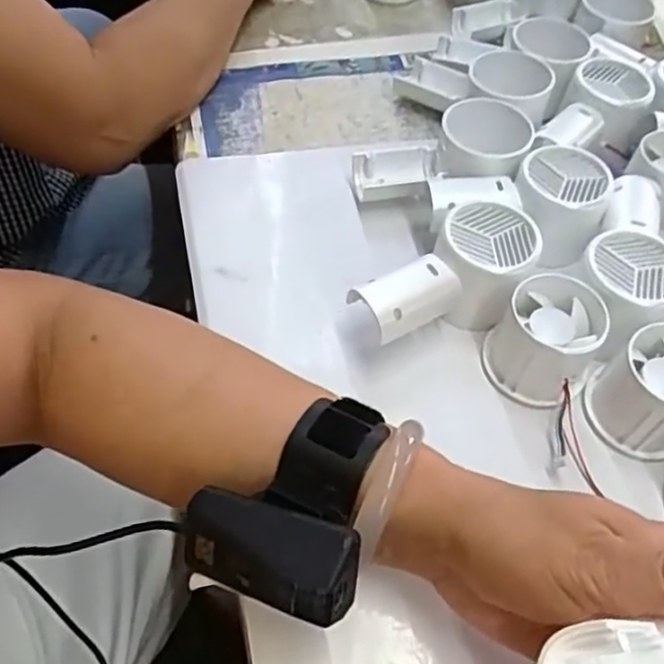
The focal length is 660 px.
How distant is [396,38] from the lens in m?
0.561

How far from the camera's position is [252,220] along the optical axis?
1.386 feet

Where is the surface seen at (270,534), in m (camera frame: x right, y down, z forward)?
(-0.023, 0.075, 0.249)

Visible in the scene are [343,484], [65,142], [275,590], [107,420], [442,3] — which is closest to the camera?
[275,590]

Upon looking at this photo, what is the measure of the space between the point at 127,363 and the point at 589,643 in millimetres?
211

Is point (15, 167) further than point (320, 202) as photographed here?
Yes

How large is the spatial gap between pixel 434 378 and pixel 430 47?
32.2 cm

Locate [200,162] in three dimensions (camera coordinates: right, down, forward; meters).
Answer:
(-0.091, -0.118, 0.458)

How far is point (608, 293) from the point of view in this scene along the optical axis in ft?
1.163

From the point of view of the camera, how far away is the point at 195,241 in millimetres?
409

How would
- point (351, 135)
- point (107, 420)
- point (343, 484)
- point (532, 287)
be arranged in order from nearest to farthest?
point (343, 484) → point (107, 420) → point (532, 287) → point (351, 135)

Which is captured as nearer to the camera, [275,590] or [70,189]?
[275,590]

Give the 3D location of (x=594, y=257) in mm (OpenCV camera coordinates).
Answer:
(147, -42, 364)

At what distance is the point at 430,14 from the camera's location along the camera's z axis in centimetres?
58.3

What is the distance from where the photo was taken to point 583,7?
52.8 cm

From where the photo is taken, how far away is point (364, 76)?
53.5 cm

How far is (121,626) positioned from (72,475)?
0.391 ft

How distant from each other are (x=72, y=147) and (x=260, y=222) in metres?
0.132

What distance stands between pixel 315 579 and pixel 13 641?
1.012ft

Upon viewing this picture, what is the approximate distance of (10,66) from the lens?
0.375m

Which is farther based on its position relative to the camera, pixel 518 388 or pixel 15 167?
pixel 15 167

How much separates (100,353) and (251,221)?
15.7cm

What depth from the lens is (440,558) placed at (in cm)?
25.7
